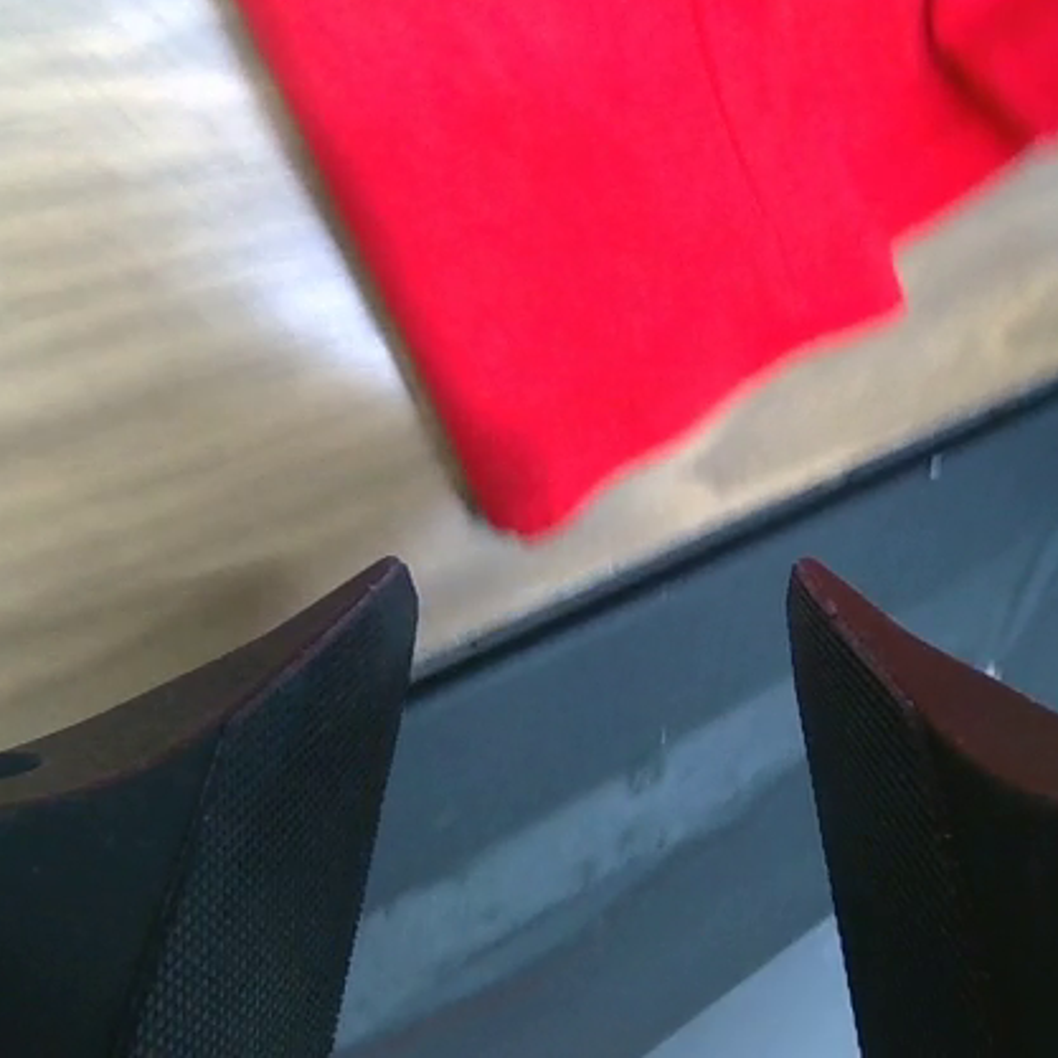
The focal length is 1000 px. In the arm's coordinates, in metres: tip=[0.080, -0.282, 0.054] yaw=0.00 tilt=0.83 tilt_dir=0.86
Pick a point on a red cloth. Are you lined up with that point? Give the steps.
Red cloth: at (633, 95)
Going straight down, the gripper lands at: (459, 508)
Offset right in the picture: about 0.037 m
Offset up in the picture: about 0.074 m
Picture right, in the arm's axes = (cos(yaw), sin(yaw)) = (cos(0.00), sin(0.00)) = (1.000, 0.000)
Picture up, in the arm's axes = (-sin(yaw), cos(yaw)) = (0.000, 1.000)
Move = offset right * picture right + offset up * picture up = 0.037 * (1.000, 0.000) + 0.074 * (0.000, 1.000) = (0.037, 0.074) m
New position = tip + move = (0.080, -0.282) + (0.037, 0.074) = (0.117, -0.208) m
Length of the move = sqrt(0.037^2 + 0.074^2) = 0.083 m
Lined up (within 0.02 m)? 0.083 >= 0.02, so no
